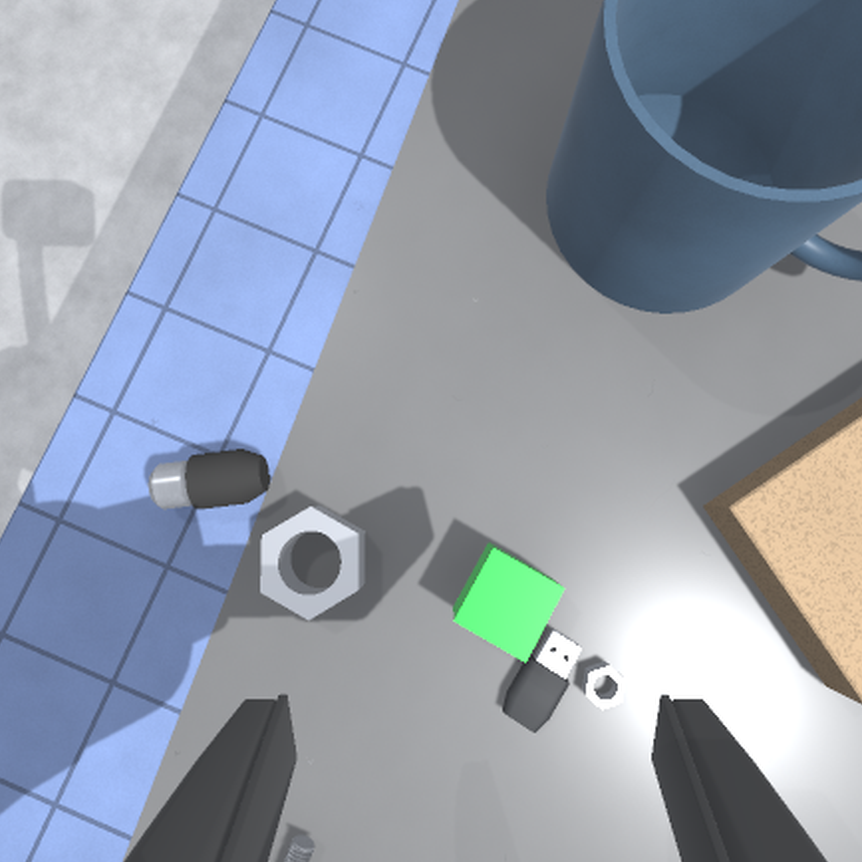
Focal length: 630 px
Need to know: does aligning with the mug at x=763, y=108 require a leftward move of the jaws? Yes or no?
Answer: No
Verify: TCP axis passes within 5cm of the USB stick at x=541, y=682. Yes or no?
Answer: No
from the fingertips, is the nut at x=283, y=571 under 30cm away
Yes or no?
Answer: Yes
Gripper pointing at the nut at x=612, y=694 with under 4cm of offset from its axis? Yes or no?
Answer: No
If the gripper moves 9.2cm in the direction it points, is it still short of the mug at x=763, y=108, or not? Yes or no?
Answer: Yes
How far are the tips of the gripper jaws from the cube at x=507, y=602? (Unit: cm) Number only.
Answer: 8.4
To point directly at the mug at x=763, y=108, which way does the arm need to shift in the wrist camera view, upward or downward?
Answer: up
